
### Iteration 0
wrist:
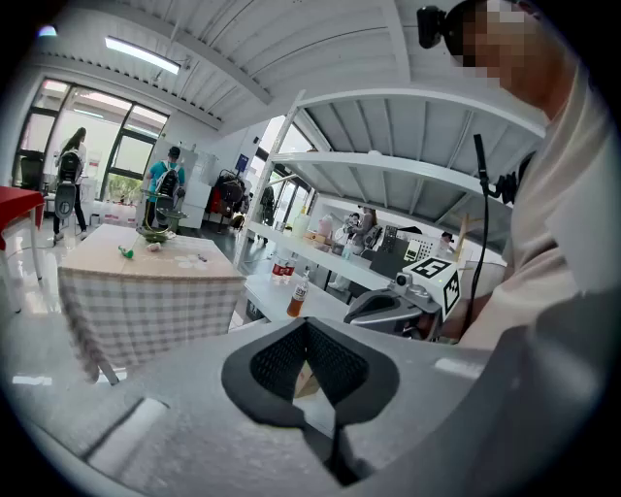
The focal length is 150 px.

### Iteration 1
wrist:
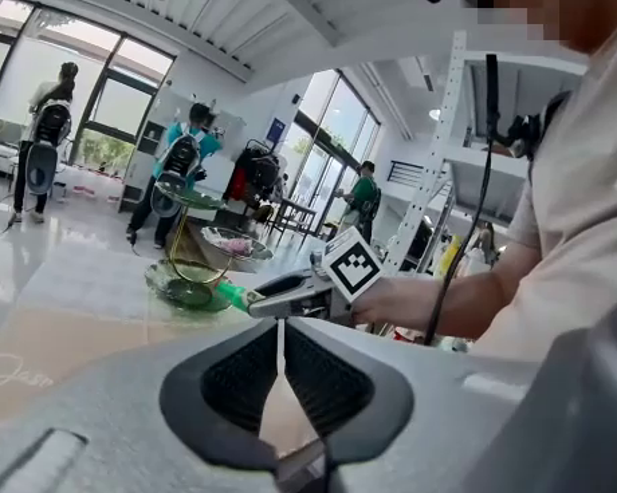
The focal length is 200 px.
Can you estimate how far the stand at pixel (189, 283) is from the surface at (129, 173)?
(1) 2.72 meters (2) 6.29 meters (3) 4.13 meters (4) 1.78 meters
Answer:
(1) 2.72 meters
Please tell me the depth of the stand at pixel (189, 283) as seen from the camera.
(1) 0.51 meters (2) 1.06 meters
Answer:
(1) 0.51 meters
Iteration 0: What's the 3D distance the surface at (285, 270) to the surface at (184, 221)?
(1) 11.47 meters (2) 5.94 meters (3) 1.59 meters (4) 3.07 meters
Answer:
(4) 3.07 meters
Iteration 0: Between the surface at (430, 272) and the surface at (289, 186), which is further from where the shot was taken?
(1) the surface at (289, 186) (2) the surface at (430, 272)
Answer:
(1) the surface at (289, 186)
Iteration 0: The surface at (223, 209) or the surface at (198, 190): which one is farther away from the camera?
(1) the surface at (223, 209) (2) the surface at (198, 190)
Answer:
(1) the surface at (223, 209)
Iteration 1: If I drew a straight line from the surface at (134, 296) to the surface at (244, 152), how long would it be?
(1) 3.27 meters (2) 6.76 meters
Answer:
(1) 3.27 meters
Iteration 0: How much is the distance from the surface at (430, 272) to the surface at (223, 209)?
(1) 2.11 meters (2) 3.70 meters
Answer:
(2) 3.70 meters
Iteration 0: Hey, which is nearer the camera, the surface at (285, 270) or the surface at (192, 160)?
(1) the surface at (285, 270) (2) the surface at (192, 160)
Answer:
(1) the surface at (285, 270)
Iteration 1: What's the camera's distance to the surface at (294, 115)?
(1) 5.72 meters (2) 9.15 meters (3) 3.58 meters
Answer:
(3) 3.58 meters
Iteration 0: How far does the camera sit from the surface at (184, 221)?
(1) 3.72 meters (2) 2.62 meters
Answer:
(2) 2.62 meters
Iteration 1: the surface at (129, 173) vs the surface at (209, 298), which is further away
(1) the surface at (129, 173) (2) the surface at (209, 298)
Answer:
(1) the surface at (129, 173)
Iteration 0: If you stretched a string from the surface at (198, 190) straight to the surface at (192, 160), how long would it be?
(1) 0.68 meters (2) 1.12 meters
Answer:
(1) 0.68 meters
